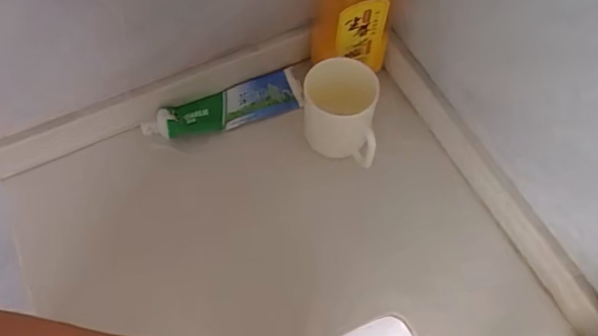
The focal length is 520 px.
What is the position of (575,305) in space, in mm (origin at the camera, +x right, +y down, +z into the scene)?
(273, 136, 515)

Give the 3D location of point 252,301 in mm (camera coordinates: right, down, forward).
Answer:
(-54, 155, 603)

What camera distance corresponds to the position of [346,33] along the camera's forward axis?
0.592 m

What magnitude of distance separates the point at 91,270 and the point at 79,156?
0.444ft

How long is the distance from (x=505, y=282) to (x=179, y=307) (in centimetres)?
36.3

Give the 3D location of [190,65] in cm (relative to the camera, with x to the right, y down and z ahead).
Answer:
(-12.4, -11.7, 59.8)

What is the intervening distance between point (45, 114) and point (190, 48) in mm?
171

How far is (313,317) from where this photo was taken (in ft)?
1.941

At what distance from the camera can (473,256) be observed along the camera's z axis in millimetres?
570

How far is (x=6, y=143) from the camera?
1.846ft

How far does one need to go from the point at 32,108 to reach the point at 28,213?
0.434 feet

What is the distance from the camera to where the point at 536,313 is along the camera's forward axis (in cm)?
53.3

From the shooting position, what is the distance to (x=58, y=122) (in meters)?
0.572

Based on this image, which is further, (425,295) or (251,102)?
(251,102)

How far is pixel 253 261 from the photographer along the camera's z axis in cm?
60.9

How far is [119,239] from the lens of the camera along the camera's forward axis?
609 millimetres

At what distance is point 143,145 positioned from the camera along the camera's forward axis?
602 mm

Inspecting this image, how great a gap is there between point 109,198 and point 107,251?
2.49 inches

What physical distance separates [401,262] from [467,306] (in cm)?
8.2
